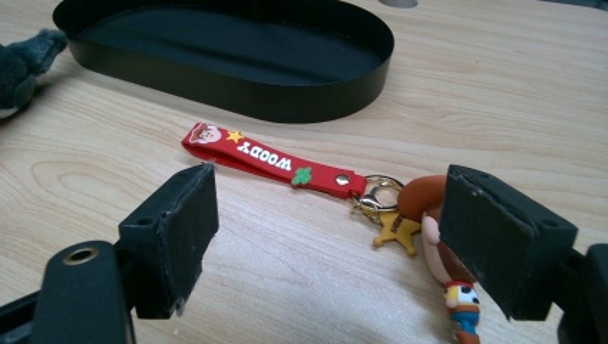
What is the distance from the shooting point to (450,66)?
275mm

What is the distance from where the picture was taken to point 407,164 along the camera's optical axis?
0.19 meters

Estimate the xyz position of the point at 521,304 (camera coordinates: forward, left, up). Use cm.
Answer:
(6.9, -4.8, -3.0)

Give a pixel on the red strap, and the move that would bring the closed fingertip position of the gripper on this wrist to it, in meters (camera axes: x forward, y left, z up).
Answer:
[261,158], offset (0.068, 0.033, 0.014)

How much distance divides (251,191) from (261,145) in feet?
0.10

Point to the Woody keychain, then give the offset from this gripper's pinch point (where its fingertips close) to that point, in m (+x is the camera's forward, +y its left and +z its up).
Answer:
[316, 175], offset (0.062, 0.002, 0.004)

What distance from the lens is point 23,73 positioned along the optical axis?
0.21m

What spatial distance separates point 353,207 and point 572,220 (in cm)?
11.7

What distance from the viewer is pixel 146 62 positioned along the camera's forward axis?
222 millimetres

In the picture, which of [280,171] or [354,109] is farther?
[354,109]

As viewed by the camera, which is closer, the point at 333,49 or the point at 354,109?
the point at 354,109

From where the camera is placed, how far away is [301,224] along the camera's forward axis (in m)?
0.16

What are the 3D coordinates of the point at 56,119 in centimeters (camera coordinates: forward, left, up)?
(21.1, 16.9, 3.6)

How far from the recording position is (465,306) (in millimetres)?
118

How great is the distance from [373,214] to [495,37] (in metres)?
0.28

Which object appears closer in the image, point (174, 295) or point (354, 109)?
point (174, 295)

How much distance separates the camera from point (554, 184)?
0.597 ft

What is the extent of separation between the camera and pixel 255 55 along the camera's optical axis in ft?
0.90

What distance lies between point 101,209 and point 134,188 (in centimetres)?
1.9
